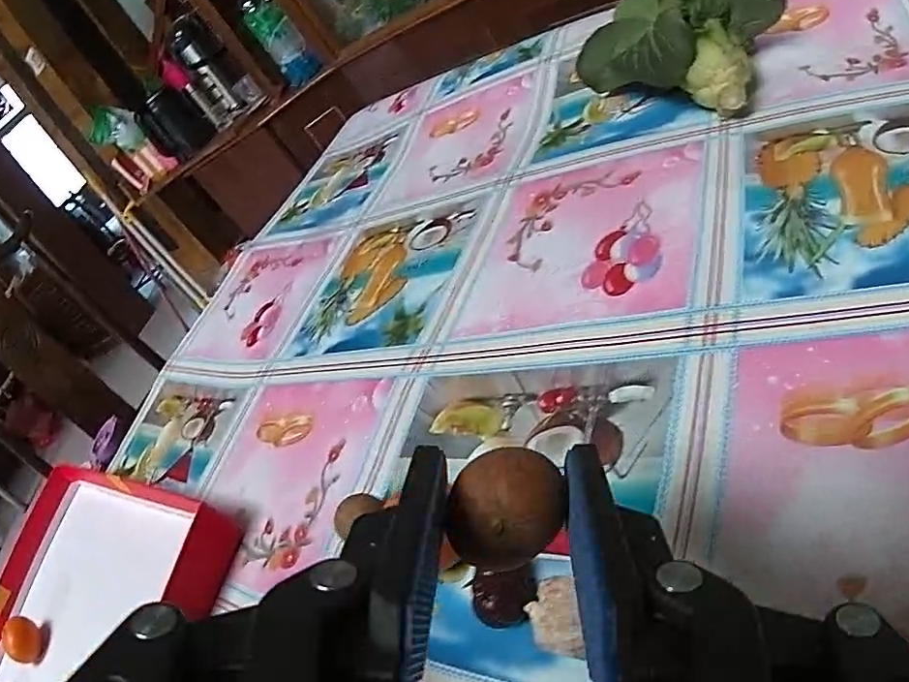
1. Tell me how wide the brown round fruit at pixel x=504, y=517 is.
Close to 1.0in.
